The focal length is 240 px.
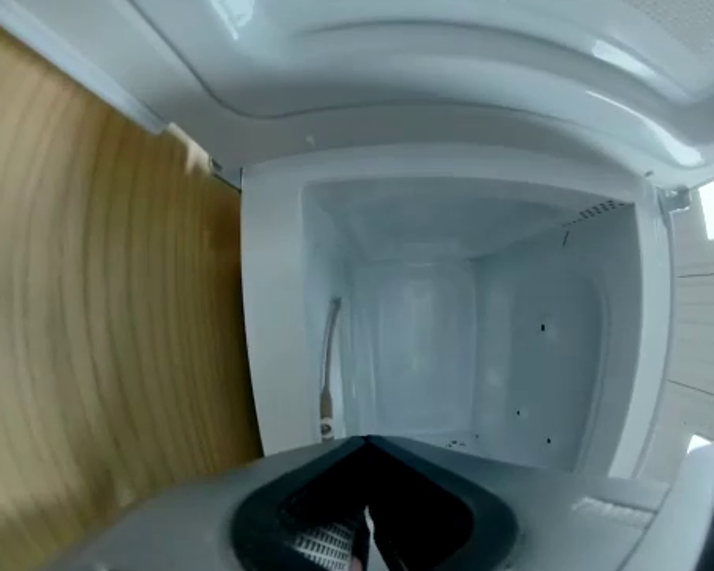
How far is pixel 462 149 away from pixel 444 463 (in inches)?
4.40

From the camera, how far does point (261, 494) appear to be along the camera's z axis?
0.169ft

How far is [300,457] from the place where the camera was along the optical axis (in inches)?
2.91

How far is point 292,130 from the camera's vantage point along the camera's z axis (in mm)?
70

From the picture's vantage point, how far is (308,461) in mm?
71

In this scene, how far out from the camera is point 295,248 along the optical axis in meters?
0.086

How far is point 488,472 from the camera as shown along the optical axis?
0.056 m

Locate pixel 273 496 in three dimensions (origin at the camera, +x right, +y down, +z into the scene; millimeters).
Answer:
(-25, 62, 51)

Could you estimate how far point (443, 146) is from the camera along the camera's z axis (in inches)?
3.10

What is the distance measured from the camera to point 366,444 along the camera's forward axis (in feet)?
0.277

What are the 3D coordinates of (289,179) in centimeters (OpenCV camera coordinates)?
(-2.5, -4.0, 8.5)

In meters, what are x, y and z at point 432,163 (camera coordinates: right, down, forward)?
(0.027, -0.044, 0.081)

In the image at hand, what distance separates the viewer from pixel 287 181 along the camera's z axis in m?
0.085

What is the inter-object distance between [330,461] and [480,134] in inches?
4.99
